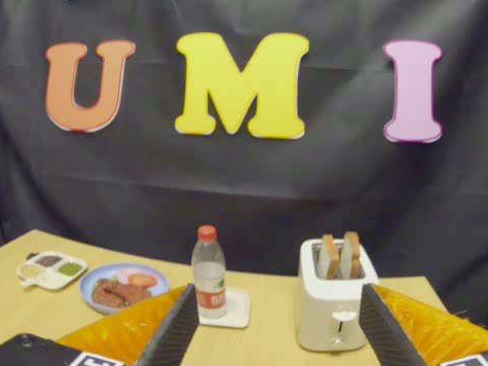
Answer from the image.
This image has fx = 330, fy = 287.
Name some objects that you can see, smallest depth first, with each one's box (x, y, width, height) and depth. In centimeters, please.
1. white toaster: [296, 239, 82, 113], 44.4 cm
2. plastic bottle with red cap: [191, 225, 35, 94], 54.6 cm
3. brown steak: [91, 279, 60, 28], 55.5 cm
4. white square coaster: [199, 287, 52, 41], 57.1 cm
5. colorful foam letter: [383, 40, 59, 103], 83.1 cm
6. colorful foam letter: [45, 40, 91, 93], 84.5 cm
7. colorful foam letter: [175, 33, 133, 106], 85.3 cm

